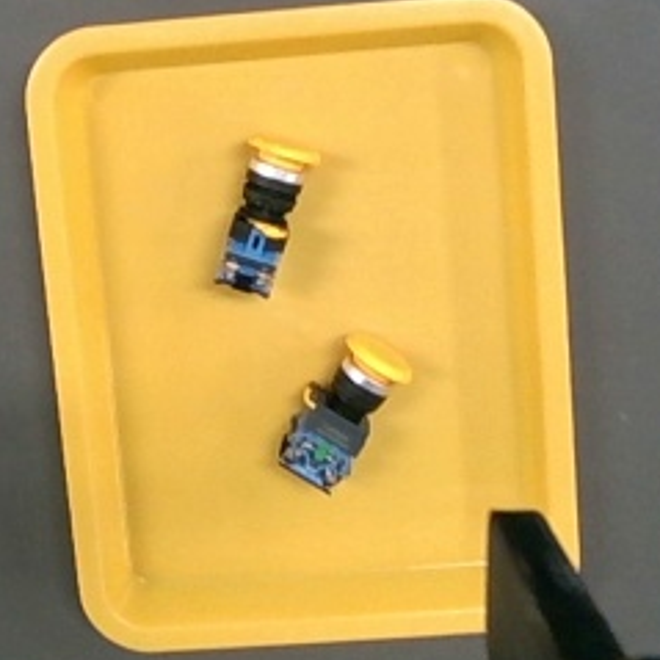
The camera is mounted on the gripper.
Q1. From where this photo was taken, how far away is the yellow tray at [426, 244] in cm?
A1. 56.9

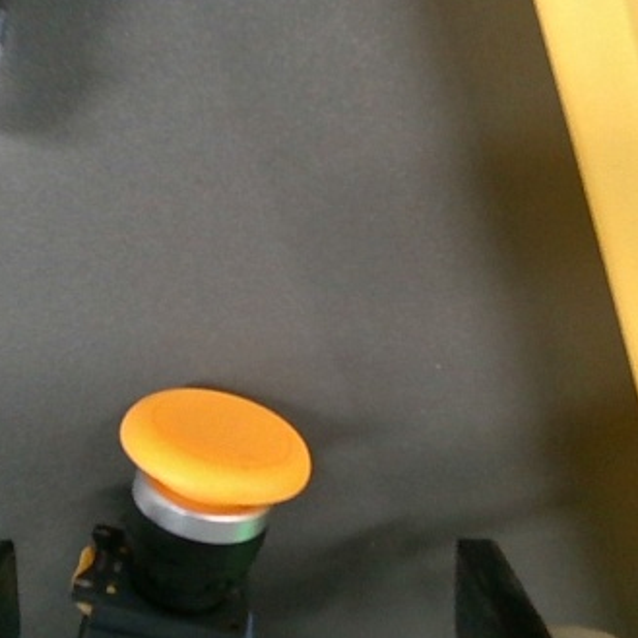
Q2. From where this photo was taken, how far away is the yellow button at [216, 448] in cm?
A2. 15.2

